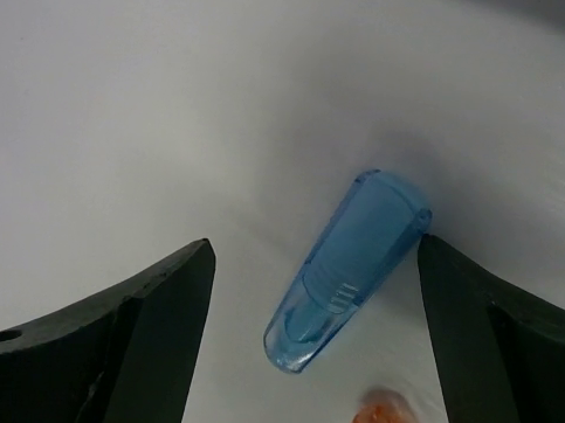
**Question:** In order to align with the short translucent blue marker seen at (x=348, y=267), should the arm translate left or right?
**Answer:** right

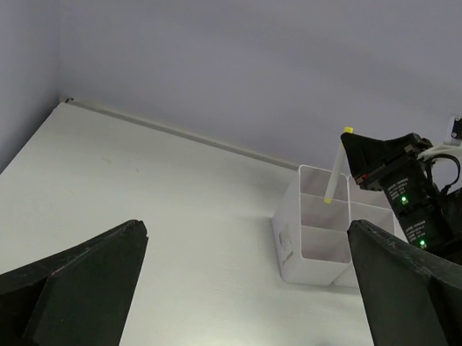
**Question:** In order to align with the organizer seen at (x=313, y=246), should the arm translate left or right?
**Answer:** right

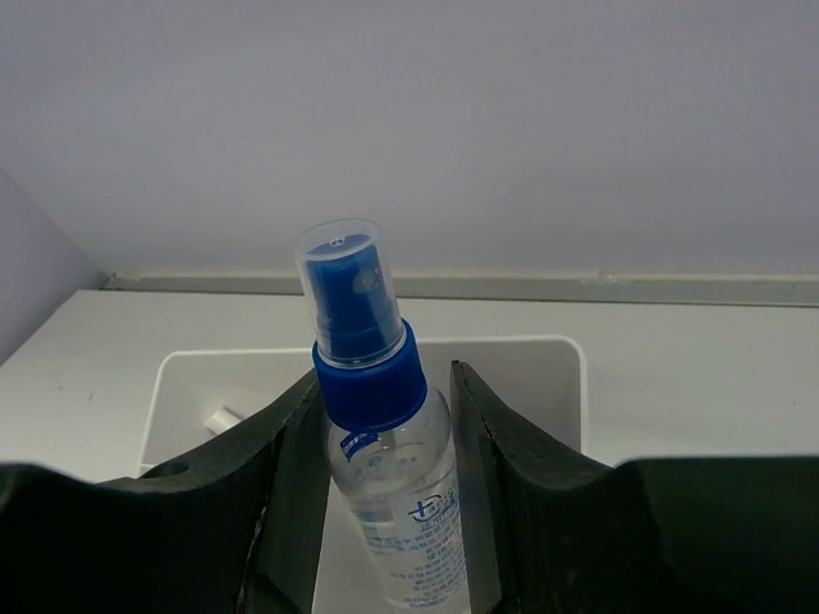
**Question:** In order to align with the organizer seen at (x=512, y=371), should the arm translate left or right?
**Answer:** right

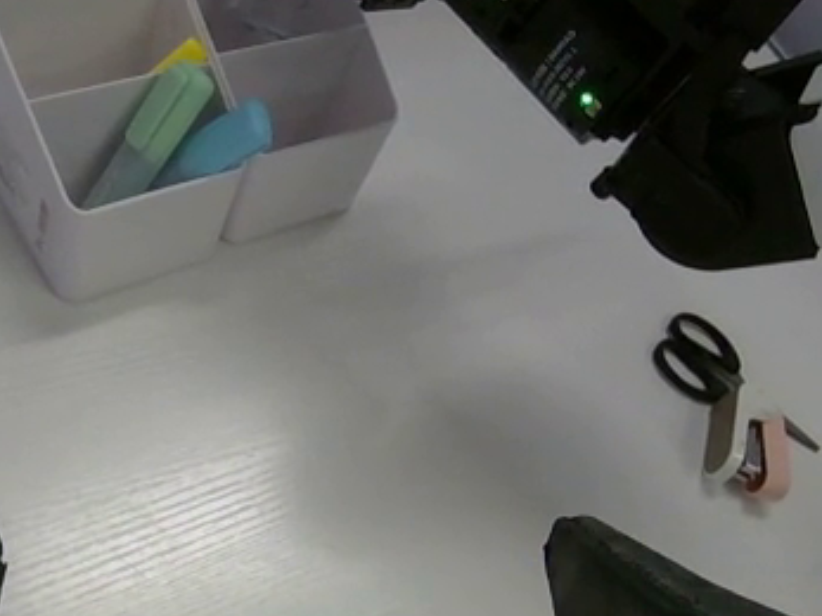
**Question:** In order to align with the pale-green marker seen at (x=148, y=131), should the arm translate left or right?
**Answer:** left

